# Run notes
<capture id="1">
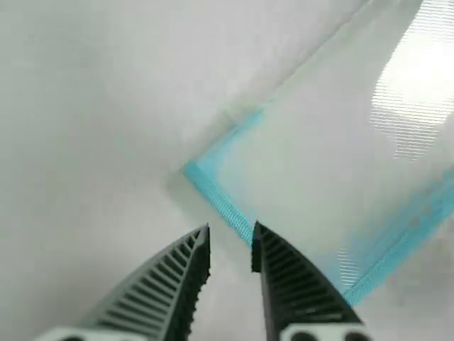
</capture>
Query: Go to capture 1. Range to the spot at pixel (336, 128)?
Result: 21.6 centimeters
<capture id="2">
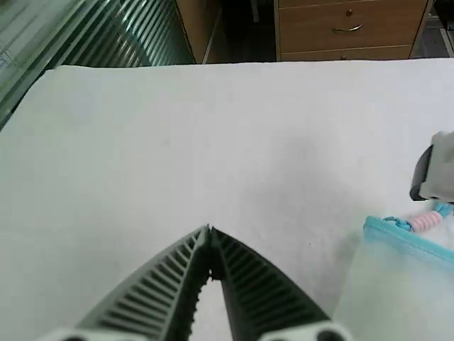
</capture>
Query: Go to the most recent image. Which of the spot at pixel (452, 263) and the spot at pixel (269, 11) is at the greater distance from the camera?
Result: the spot at pixel (269, 11)
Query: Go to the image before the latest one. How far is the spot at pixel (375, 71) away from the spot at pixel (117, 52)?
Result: 18.8 centimeters
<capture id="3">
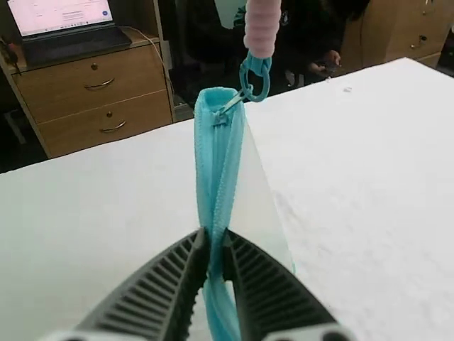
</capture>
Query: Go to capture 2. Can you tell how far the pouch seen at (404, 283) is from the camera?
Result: 28.0 centimeters
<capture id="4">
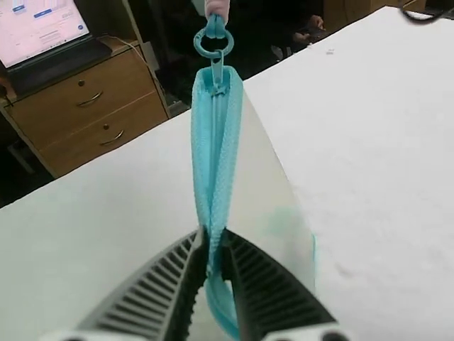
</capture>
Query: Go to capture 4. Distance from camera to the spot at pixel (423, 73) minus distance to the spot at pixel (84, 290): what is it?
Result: 12.0 centimeters
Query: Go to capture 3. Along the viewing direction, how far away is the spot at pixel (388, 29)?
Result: 131.8 centimeters
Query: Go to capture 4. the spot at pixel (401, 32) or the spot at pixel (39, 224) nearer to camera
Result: the spot at pixel (39, 224)
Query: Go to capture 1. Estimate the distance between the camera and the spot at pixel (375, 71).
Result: 21.8 centimeters
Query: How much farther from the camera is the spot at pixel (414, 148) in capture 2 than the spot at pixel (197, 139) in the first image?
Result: 13.3 centimeters
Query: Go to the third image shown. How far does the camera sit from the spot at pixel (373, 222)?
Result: 36.9 centimeters
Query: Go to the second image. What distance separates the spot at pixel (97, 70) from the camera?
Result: 55.9 centimeters
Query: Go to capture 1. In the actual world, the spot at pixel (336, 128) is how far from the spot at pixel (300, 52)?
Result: 6.1 centimeters
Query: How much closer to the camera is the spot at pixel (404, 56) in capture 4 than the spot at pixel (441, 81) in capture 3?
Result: 15.6 centimeters
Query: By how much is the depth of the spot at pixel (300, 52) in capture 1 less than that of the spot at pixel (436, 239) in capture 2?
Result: 6.9 centimeters
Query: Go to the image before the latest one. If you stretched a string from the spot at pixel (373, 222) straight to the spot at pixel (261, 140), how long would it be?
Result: 20.3 centimeters
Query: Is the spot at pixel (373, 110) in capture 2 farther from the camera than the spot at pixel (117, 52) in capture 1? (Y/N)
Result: Y
